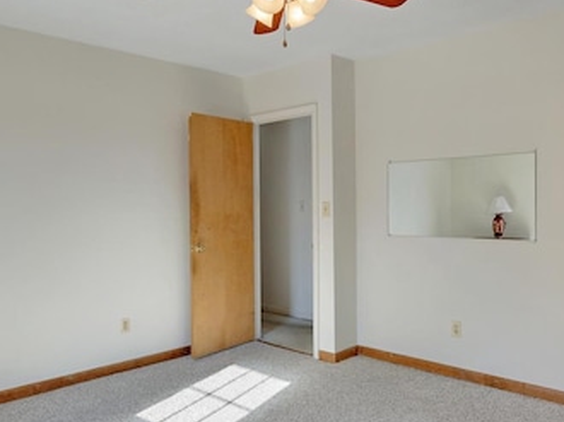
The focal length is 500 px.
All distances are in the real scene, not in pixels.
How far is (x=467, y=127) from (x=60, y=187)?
114 inches

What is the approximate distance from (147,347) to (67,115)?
6.17 feet

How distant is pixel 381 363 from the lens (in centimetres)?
395

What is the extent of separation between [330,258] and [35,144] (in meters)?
2.31

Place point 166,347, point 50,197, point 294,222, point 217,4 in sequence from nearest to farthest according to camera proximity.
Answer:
1. point 217,4
2. point 50,197
3. point 166,347
4. point 294,222

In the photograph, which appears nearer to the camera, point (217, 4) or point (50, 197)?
point (217, 4)

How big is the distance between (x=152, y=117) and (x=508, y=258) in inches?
112

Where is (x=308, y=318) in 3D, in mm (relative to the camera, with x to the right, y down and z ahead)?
(280, 1165, 5383)

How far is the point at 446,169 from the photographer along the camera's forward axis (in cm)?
371

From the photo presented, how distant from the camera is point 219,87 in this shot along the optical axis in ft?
14.6

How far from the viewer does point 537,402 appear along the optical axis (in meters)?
3.16

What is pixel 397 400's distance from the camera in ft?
10.5

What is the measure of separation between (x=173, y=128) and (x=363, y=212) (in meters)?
1.72

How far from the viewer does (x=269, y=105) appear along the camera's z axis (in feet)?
14.5

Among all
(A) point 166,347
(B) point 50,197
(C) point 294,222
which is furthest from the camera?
(C) point 294,222

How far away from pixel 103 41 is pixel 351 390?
3.00 metres

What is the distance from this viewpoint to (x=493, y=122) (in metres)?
3.40

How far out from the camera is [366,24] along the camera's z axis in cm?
328

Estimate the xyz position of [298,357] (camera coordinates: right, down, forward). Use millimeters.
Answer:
(129, 1210, 4094)

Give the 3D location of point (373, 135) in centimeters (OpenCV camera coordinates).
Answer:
(74, -61, 405)

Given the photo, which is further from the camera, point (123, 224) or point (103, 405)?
point (123, 224)

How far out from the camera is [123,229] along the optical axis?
12.5 ft
